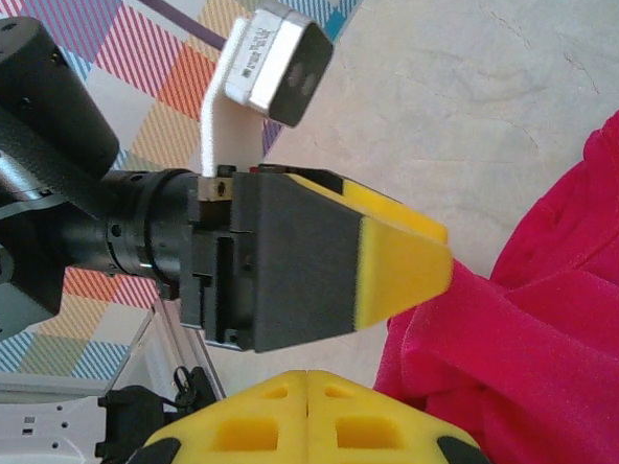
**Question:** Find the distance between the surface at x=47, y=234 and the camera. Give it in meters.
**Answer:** 0.20 meters.

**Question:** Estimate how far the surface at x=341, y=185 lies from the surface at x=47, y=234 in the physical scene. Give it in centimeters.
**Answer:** 15 centimeters.

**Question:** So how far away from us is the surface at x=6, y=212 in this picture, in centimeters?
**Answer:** 17 centimeters.

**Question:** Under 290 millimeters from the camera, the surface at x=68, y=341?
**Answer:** No.

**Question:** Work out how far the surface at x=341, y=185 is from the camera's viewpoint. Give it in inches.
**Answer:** 9 inches.

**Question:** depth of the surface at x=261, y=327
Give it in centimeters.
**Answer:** 13 centimeters.

